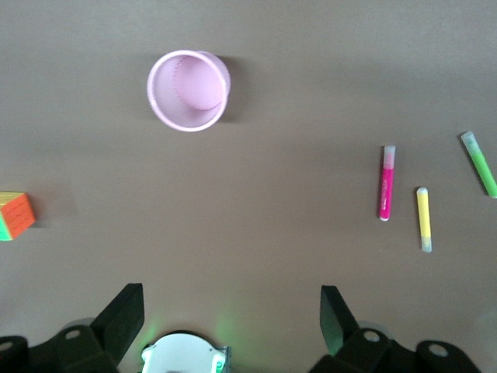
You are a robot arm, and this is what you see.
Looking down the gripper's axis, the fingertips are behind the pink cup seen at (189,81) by 27.5 centimetres.
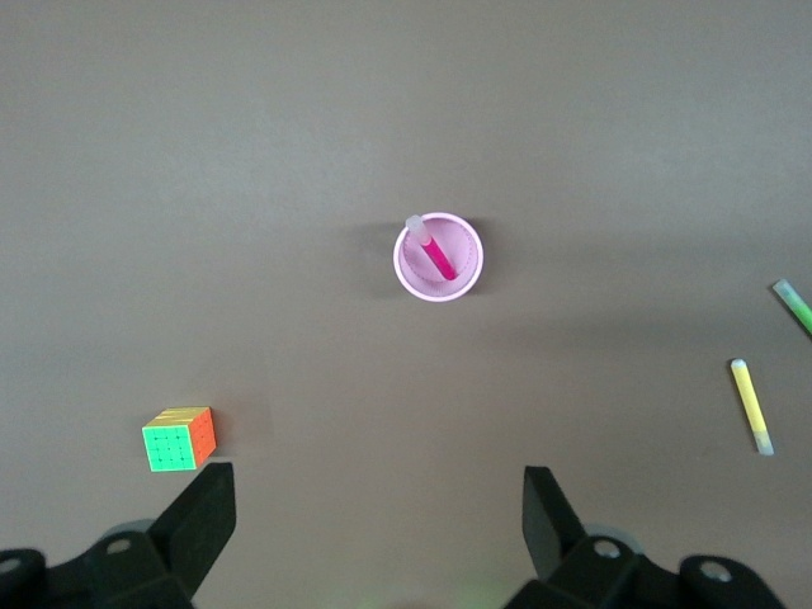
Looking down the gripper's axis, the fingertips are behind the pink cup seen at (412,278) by 39.6 centimetres.
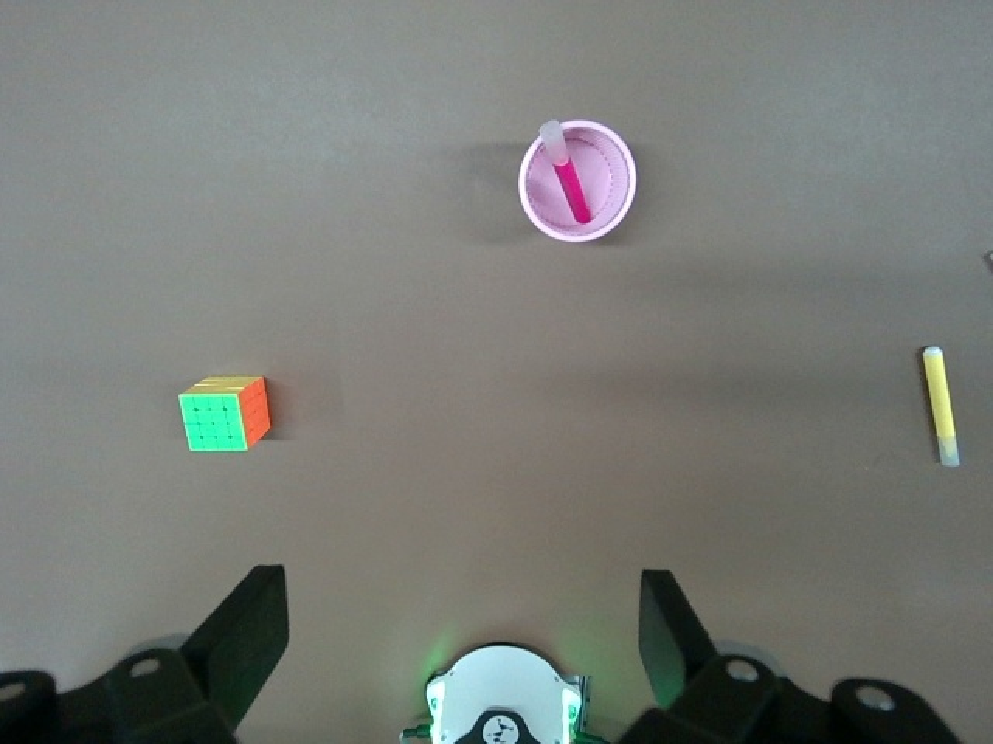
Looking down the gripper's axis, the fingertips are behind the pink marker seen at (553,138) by 29.6 centimetres.
